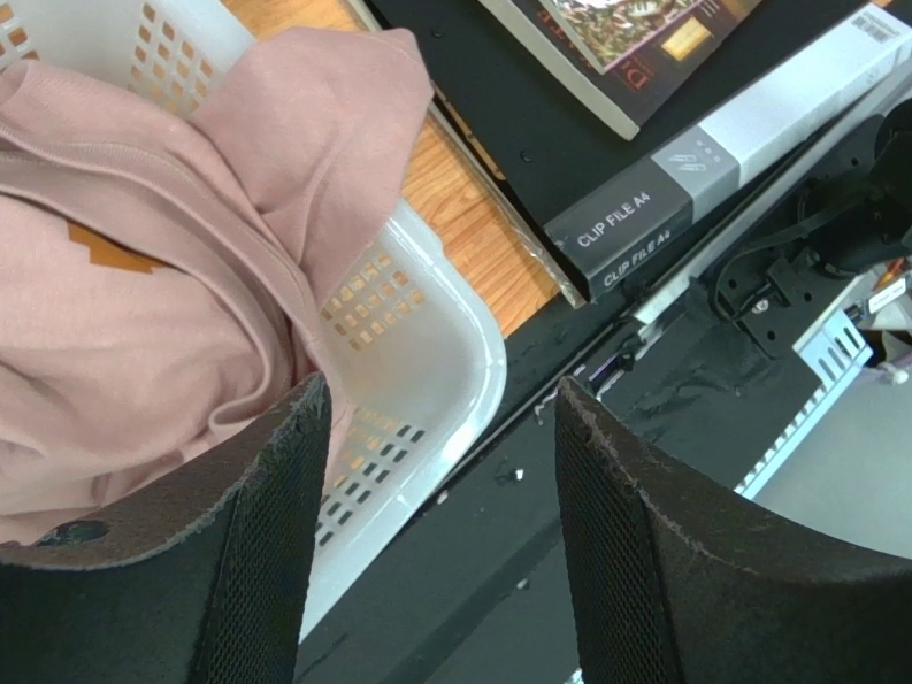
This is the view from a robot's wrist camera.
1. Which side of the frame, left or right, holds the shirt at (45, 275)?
left
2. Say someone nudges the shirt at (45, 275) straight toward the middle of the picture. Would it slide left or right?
right
